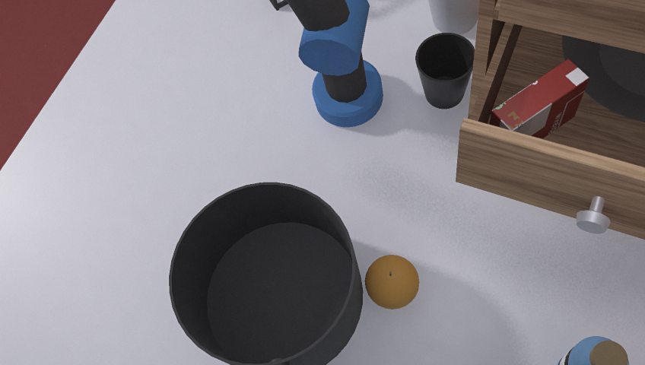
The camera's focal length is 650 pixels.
The cup @ (445, 65) is at a depth of 33.4 in.
Taking depth into account, the cup @ (445, 65) and the pot @ (267, 278) are 14.2 in apart.
From the viewpoint, the pot @ (267, 278) is farther than the box @ (543, 103) by approximately 7.7 in.
The distance from the camera to the point at (461, 109) comes out to 33.3 in.
The 3D distance between the point at (548, 122) and the box @ (543, 103) comes to 1.6 in.
